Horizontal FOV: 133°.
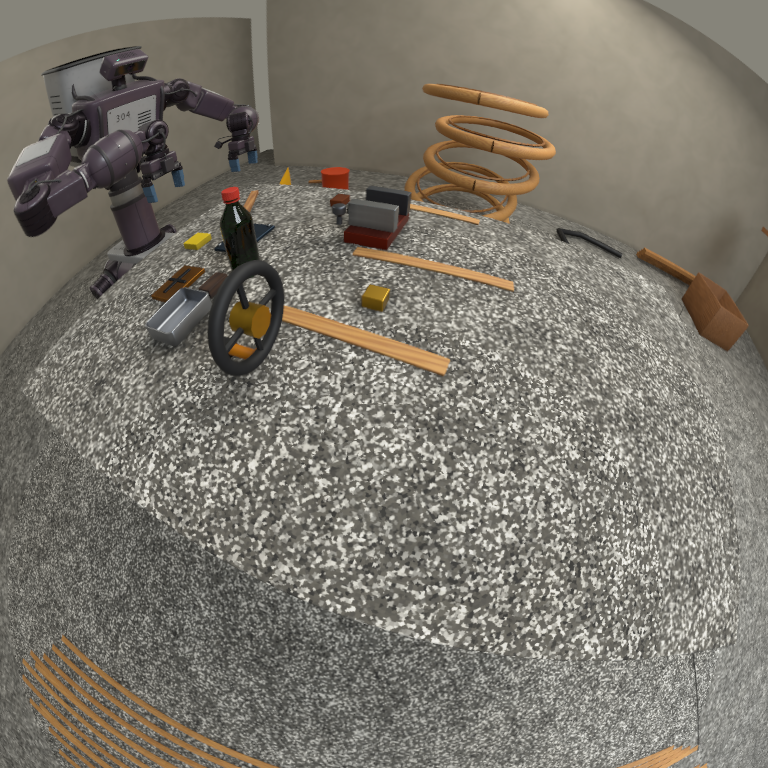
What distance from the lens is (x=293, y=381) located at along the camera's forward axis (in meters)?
0.395

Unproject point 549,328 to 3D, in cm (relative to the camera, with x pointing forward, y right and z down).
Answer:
(48.7, 27.0, -9.1)

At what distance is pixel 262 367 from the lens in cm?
40.6

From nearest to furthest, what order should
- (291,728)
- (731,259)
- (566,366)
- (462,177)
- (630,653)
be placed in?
(630,653) < (566,366) < (291,728) < (462,177) < (731,259)

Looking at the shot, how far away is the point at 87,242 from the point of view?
77.45 inches

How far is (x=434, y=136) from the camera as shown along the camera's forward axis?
2.672m

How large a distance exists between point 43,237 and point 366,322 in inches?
126.39

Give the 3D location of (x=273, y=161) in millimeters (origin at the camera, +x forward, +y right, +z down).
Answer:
(3536, -1476, -2972)

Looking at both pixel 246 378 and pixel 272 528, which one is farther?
pixel 246 378

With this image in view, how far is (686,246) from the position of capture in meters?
2.347

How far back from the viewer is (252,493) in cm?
30.7

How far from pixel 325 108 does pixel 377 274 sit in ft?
11.803

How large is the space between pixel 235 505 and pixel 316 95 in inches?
158.17

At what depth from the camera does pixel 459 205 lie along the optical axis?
2.678 metres

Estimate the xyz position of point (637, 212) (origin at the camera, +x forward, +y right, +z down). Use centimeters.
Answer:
(240.7, 266.5, -180.3)

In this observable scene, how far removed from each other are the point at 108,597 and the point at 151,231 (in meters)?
1.403

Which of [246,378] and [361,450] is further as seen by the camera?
[246,378]

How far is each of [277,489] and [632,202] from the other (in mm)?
3916

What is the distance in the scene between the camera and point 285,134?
3.020 metres

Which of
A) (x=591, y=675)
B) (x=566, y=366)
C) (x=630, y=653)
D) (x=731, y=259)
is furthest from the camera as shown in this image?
(x=731, y=259)

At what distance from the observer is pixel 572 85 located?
1.757 meters

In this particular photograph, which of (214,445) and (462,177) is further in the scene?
(462,177)

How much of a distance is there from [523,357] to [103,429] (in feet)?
1.962
